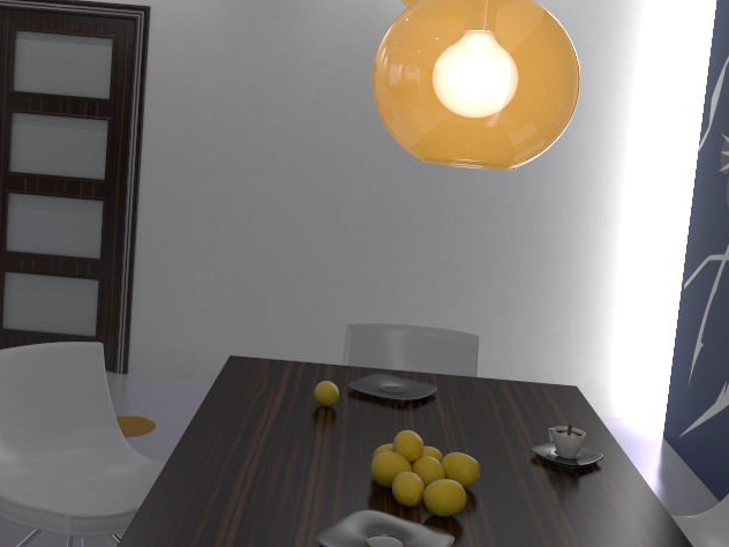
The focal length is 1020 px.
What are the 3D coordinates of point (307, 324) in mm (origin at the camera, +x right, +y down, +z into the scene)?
(-322, 288, 5781)

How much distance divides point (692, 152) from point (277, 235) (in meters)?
2.33

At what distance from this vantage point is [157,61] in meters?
5.56

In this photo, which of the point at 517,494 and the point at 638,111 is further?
the point at 638,111

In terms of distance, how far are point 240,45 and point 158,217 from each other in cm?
106

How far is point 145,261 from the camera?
226 inches

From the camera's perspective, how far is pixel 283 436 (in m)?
2.57

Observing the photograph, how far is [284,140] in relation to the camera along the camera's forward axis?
18.4 feet

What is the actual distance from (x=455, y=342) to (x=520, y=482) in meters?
1.51

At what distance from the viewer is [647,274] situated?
5717 millimetres

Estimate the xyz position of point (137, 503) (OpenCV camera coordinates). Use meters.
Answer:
(-0.63, 0.63, 2.85)

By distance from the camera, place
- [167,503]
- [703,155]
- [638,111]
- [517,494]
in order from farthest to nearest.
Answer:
1. [638,111]
2. [703,155]
3. [517,494]
4. [167,503]

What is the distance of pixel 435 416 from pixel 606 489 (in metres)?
0.59

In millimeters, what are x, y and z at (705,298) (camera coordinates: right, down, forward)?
(1667, 120, 5031)

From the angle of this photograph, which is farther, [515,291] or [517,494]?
[515,291]

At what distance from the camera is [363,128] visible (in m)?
5.60

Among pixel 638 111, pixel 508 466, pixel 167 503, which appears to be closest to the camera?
pixel 167 503

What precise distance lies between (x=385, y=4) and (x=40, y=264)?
242 cm

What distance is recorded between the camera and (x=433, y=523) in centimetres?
212

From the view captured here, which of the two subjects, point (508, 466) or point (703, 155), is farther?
point (703, 155)

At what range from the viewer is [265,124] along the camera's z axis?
5.60 metres

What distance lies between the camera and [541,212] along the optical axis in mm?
5668

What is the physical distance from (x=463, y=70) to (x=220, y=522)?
3.33 feet
